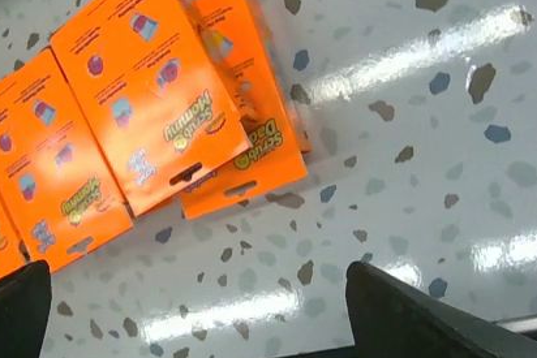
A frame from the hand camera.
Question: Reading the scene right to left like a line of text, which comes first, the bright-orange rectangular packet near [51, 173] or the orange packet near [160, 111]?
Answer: The orange packet

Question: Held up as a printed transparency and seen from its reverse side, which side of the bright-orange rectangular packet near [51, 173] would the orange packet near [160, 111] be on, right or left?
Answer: Left

